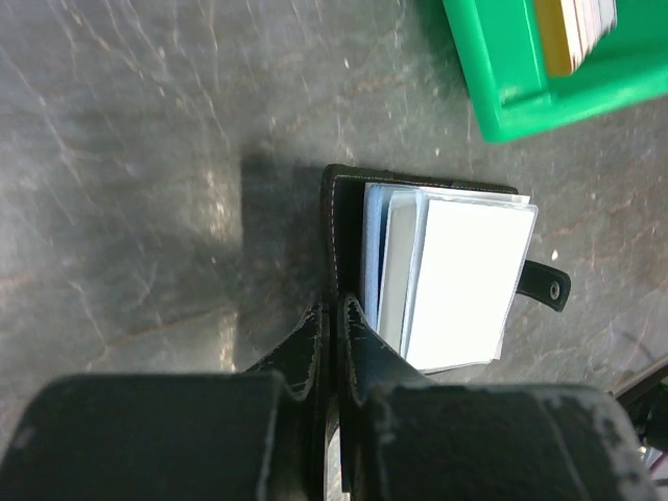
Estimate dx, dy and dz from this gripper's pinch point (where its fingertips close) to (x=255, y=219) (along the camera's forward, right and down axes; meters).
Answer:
(0.005, -0.030, -0.032)

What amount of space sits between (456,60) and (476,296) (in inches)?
4.40

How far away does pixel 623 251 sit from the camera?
0.34 m

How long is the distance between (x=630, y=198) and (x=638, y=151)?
1.44 inches

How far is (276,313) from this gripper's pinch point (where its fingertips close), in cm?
3.1

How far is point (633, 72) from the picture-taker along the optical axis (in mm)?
157

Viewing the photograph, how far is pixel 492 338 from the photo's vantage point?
0.20 metres

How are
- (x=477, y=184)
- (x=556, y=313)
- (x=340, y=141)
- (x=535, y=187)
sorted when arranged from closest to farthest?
(x=340, y=141) → (x=477, y=184) → (x=535, y=187) → (x=556, y=313)

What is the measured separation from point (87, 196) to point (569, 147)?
0.878 feet

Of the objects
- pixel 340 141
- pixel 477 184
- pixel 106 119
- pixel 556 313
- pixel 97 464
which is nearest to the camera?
pixel 97 464

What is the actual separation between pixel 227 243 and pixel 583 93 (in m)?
0.15

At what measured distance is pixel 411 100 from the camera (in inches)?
7.21

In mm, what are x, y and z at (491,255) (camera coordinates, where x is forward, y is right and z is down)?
(181, 67, 2)

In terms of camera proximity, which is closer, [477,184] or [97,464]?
[97,464]

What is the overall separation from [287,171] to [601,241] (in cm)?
26.9

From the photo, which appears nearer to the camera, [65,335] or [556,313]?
[65,335]

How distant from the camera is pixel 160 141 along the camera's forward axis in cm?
13.1

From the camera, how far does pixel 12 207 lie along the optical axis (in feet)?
0.37

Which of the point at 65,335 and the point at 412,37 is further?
the point at 412,37

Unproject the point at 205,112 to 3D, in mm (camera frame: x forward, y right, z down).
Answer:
(137, -45, -47)

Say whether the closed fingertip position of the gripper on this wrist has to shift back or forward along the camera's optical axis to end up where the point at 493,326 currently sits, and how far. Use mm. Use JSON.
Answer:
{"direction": "forward", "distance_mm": 47}

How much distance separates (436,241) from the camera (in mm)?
158

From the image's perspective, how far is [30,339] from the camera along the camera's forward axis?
123mm

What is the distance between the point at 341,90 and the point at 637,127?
266 mm

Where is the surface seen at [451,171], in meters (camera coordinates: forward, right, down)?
(0.206, 0.056, -0.040)

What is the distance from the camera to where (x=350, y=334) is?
104 mm

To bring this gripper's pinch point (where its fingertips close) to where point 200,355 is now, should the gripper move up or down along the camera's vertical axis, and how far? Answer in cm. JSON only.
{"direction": "down", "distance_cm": 2.0}
